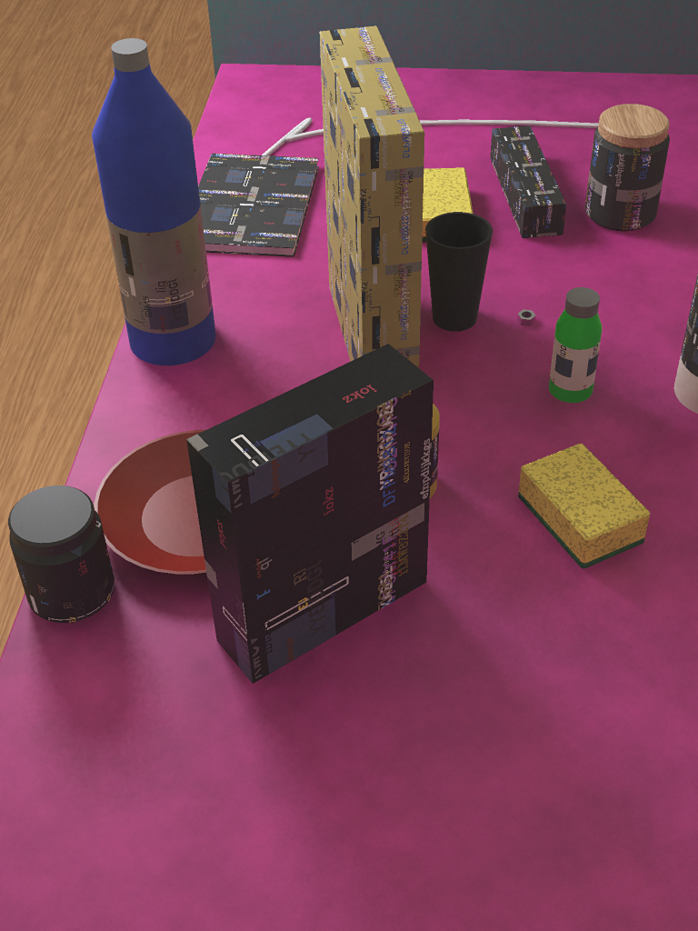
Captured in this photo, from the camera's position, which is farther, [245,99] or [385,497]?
[245,99]

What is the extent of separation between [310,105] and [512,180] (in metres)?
0.352

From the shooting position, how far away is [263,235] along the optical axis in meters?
1.370

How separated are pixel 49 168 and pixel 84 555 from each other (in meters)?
2.492

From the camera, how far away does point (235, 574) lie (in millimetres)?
861

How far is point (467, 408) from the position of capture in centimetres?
117.0

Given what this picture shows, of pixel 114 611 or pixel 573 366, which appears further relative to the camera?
pixel 573 366

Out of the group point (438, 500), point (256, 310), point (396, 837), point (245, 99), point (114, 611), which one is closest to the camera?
point (396, 837)

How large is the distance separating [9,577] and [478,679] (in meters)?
1.434

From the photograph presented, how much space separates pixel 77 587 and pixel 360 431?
27.4cm

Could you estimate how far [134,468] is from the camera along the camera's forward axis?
109.4 cm

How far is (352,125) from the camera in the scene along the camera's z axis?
1.004 metres

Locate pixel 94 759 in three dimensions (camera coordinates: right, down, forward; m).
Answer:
(-0.186, 0.214, 0.898)

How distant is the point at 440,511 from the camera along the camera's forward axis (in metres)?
1.073

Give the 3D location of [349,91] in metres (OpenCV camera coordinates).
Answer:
(0.000, -0.313, 1.034)

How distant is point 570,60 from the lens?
165.3cm

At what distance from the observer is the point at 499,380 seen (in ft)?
3.934
